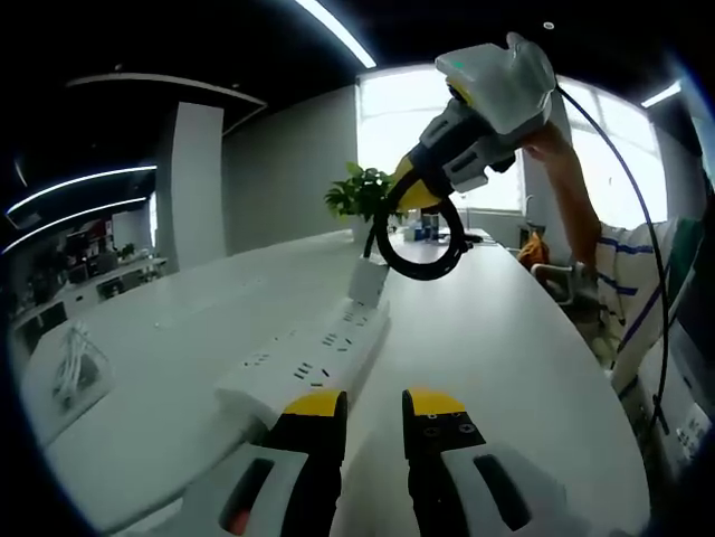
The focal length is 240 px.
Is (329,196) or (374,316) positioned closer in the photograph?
(374,316)

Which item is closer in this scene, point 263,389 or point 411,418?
point 411,418

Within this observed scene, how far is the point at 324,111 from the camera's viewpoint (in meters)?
2.60

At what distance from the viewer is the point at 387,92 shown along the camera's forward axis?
2.29 metres

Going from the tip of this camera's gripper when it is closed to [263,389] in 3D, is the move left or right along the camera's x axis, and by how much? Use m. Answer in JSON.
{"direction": "left", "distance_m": 0.068}

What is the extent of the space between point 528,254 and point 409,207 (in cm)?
128.0

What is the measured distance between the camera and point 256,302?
393 millimetres

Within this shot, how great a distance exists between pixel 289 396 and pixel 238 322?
0.760ft

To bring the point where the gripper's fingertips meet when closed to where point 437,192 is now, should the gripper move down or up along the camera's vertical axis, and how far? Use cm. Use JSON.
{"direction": "up", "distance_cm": 13.2}

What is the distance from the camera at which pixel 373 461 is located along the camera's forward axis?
10.6cm

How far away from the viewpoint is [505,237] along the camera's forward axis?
84.24 inches

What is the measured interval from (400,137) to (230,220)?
3033mm

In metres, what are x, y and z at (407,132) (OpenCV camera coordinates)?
(0.459, -1.673, 2.334)

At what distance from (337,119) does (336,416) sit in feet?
10.84

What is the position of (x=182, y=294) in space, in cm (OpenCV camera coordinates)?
(-47.2, 4.5, 46.3)

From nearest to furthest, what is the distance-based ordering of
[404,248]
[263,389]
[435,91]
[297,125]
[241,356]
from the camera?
[263,389]
[241,356]
[404,248]
[435,91]
[297,125]

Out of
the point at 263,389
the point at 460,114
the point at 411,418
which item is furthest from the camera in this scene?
the point at 460,114

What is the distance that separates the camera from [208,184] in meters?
2.40

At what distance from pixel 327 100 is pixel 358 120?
0.64 m

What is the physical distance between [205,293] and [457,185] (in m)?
0.56

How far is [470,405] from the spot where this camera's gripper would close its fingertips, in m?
0.09

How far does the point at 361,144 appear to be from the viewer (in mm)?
2574

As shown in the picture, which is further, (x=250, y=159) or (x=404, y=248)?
(x=250, y=159)

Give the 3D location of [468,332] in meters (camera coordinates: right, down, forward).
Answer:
(0.117, 0.064, 0.249)

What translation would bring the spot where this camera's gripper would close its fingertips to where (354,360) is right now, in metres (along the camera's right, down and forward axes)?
(-0.008, 0.018, 0.060)

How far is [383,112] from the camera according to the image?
2379 mm

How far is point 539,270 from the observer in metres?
1.01
